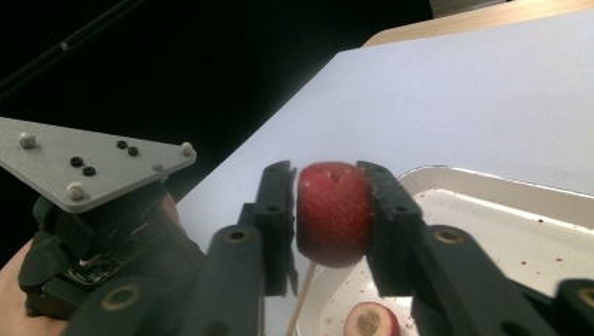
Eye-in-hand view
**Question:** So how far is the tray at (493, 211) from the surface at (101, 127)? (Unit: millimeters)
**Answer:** It's about 1076 millimeters.

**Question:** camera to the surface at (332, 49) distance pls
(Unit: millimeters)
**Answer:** Close to 1224 millimeters.

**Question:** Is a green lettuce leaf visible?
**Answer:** Nope

